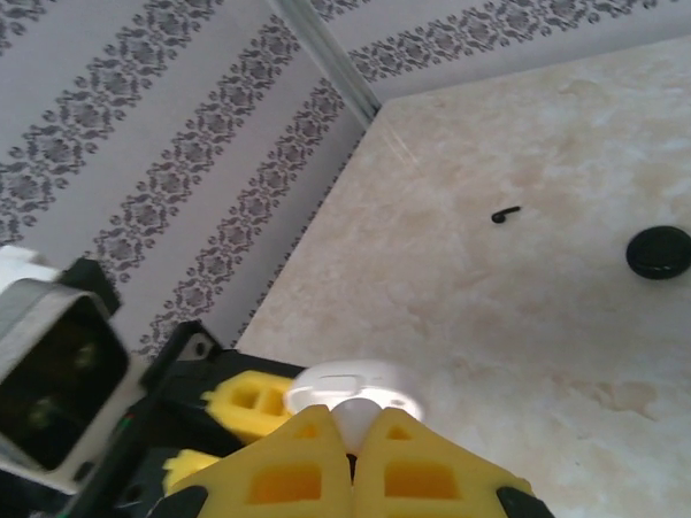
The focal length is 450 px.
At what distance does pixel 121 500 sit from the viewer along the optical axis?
0.14 m

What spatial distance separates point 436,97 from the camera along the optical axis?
755 millimetres

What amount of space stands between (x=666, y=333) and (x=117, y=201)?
0.65 m

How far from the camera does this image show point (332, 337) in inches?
22.64

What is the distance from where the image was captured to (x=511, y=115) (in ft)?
2.00

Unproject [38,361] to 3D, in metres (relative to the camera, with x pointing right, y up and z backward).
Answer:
(-0.080, -0.027, -0.118)

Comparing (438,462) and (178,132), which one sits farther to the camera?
(178,132)

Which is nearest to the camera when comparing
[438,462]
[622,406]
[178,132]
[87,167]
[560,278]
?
[438,462]

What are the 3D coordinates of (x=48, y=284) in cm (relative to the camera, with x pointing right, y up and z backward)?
(-8.6, -0.7, -13.1)

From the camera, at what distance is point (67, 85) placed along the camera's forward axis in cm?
57.8

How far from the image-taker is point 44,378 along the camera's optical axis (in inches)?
4.74

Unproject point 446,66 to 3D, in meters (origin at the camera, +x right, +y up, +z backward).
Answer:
(0.164, 0.312, -0.730)

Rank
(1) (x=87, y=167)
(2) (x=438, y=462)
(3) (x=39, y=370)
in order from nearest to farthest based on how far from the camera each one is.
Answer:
(2) (x=438, y=462) → (3) (x=39, y=370) → (1) (x=87, y=167)

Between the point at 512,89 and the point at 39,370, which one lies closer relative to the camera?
the point at 39,370

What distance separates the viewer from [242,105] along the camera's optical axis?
2.422 feet

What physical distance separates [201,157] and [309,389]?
635 millimetres

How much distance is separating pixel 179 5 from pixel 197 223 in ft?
1.04

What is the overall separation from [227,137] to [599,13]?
21.29 inches

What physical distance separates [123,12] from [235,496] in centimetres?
71.7

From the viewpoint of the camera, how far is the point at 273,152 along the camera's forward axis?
0.79m

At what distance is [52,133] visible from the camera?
22.50 inches

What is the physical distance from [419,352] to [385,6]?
0.54 meters

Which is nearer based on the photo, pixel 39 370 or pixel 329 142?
pixel 39 370
